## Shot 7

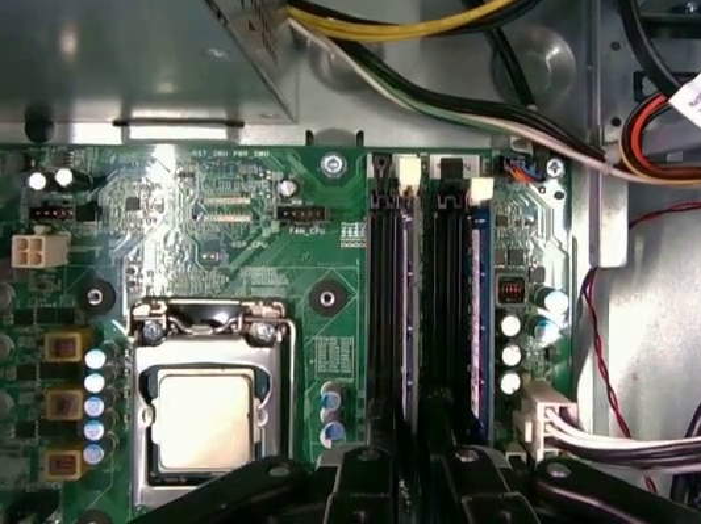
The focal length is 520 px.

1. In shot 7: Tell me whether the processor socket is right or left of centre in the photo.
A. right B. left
B. left
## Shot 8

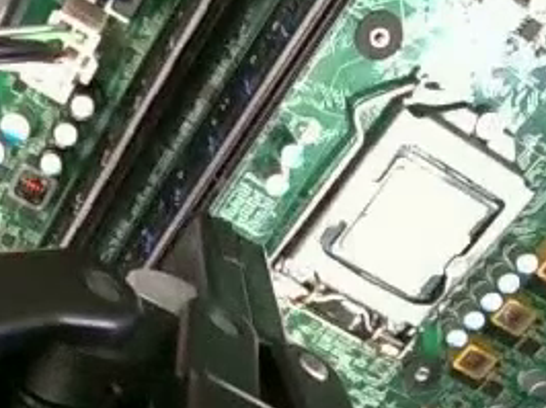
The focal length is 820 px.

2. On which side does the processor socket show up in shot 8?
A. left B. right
B. right
